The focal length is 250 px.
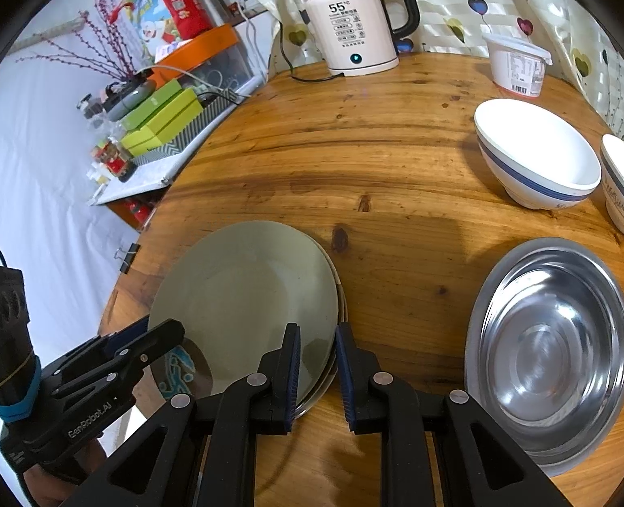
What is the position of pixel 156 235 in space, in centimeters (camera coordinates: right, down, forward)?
(-22.4, -2.9, 30.8)

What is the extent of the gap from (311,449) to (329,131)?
1.042 ft

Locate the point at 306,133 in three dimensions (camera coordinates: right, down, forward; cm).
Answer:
(-0.7, -15.7, 29.8)

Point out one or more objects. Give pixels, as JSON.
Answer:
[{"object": "steel bowl", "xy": [553, 348]}, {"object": "white tub", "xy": [517, 64]}]

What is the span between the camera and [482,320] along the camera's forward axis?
0.092 meters

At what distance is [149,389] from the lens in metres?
0.180

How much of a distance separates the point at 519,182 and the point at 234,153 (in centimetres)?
35.1

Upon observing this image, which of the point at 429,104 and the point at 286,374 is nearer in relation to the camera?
the point at 286,374

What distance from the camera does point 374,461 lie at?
10.3 cm

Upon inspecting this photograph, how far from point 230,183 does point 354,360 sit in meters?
0.272

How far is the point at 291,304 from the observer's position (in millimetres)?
152

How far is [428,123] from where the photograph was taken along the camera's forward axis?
23.4 centimetres

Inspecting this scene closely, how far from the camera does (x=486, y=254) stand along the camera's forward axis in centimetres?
14.3

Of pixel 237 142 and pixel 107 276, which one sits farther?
pixel 107 276

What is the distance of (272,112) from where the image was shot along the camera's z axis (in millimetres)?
376

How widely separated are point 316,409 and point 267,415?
86 mm

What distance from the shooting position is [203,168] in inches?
13.88

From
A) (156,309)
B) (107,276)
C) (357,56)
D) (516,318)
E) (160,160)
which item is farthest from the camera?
(107,276)
